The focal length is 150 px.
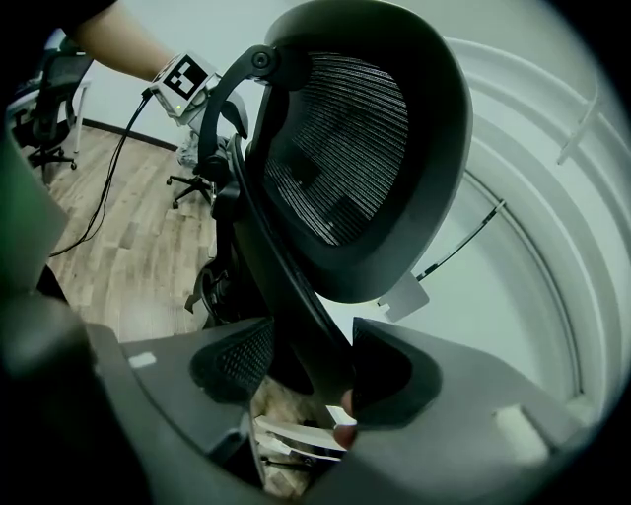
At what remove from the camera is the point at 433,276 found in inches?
30.99

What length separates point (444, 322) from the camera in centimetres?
69.4

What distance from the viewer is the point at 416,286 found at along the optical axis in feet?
2.02

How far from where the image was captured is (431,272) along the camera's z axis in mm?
800

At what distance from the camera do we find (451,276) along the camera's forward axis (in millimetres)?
717

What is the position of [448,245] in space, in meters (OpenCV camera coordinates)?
(0.823, -0.026, 0.752)

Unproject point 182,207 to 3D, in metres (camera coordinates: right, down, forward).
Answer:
(-1.267, -0.396, 1.109)

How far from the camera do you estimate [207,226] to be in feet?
3.91

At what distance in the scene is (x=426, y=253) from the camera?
2.747ft

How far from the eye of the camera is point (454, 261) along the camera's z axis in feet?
2.35

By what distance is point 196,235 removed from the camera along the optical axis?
3.527 ft
